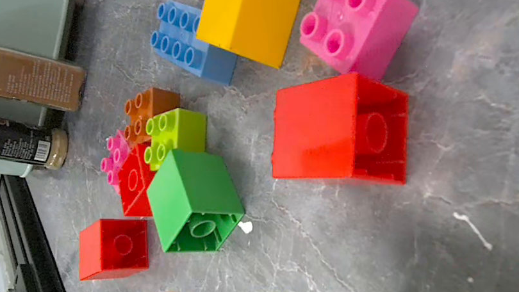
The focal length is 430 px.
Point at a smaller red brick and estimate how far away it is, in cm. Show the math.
Position in the image: (114, 250)
Edge pixels: (79, 250), (148, 250)
Size in the image = 148 − 79 = 69 px
Actual size ≈ 4.6 cm
Depth = focal length × actual size ÷ size in the image = 430 × 4.6 ÷ 69 = 28.7 cm
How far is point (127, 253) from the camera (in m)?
0.285
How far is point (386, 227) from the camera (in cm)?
16.0
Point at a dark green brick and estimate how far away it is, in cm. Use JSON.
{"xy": [195, 198], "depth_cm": 20.5}
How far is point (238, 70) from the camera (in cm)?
23.7
